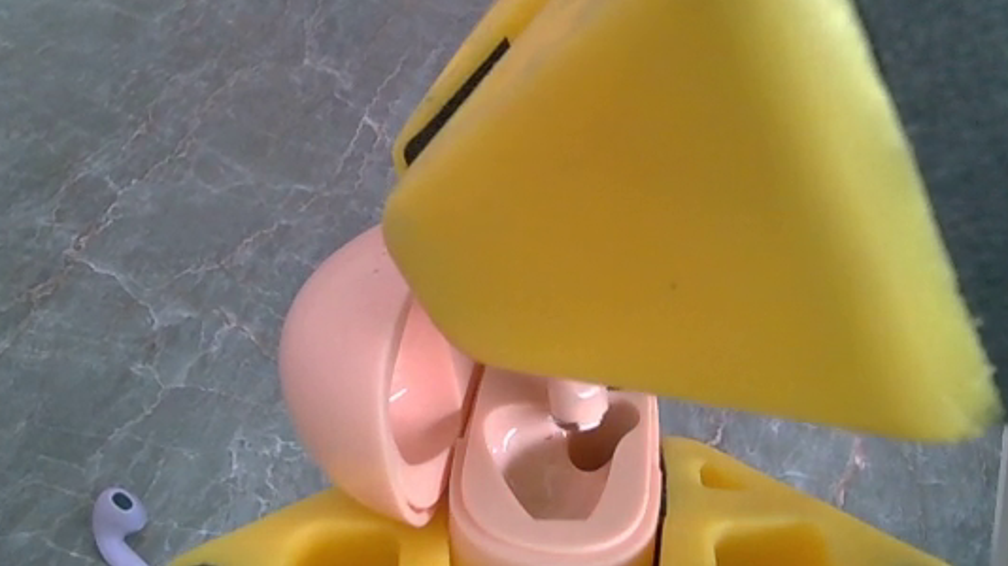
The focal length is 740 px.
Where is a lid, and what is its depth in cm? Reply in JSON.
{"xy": [374, 382], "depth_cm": 6.2}
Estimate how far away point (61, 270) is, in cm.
26.2
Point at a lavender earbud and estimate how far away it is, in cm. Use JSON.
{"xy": [119, 514], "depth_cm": 21.3}
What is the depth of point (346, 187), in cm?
33.3
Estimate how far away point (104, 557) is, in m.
0.215
